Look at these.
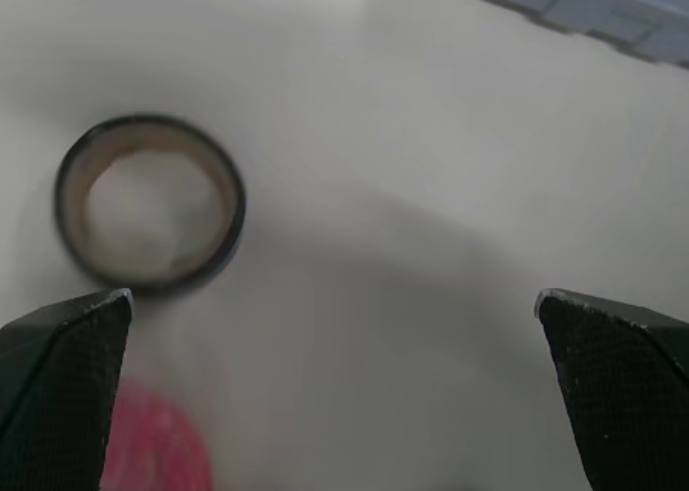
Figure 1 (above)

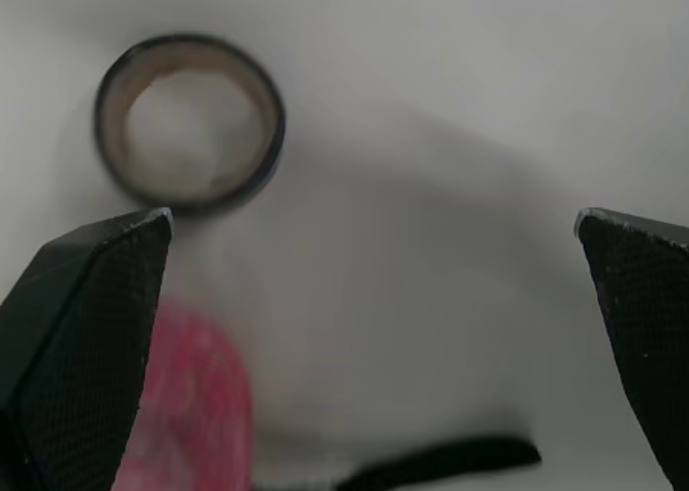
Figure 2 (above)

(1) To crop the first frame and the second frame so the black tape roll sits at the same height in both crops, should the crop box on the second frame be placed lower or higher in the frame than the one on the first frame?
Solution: higher
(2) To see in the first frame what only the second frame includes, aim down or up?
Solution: down
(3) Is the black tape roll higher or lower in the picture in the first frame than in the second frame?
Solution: lower
